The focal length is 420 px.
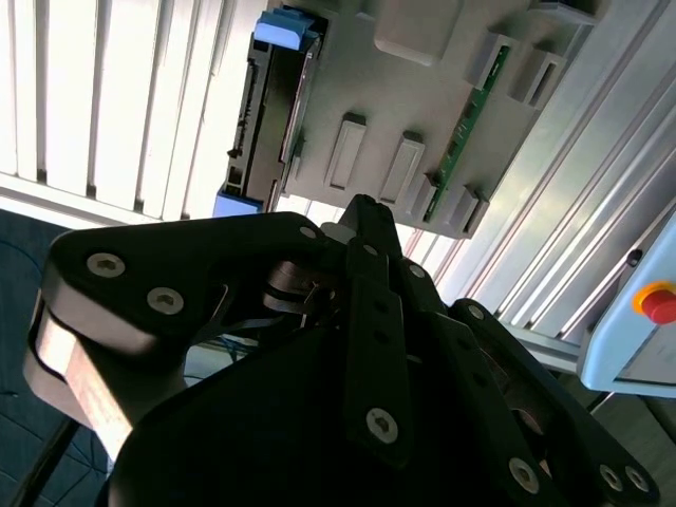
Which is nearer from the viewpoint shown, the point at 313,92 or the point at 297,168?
the point at 313,92

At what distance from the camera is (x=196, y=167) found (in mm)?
342

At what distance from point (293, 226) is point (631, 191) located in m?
0.355

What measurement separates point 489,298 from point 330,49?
27.3 centimetres

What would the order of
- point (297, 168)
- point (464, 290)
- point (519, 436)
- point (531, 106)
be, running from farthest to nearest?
point (464, 290) > point (297, 168) > point (531, 106) > point (519, 436)

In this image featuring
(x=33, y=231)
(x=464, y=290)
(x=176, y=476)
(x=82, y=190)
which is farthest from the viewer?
(x=33, y=231)

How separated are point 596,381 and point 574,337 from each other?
4.8 cm

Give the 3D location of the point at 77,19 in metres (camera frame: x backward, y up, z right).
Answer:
(-0.285, 0.159, -0.179)

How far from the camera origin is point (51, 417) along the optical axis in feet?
5.676

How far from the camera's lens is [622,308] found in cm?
36.8

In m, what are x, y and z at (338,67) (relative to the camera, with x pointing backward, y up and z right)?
(-0.292, 0.129, 0.001)

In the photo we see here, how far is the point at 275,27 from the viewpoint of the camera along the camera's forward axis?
14.6 centimetres

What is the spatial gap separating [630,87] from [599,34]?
0.049 meters

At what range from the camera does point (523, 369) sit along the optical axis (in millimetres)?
106

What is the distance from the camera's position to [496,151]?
328 mm

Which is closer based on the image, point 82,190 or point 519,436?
point 519,436

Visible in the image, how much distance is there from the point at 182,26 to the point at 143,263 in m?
0.269

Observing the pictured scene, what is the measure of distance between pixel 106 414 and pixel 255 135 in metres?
0.129

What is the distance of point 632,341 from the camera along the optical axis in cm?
38.9

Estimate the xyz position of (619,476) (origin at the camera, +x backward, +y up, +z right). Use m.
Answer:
(-0.084, -0.046, 0.058)

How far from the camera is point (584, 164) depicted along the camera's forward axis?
33.9cm

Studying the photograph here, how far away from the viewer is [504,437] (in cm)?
7.3

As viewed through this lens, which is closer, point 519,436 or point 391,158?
point 519,436
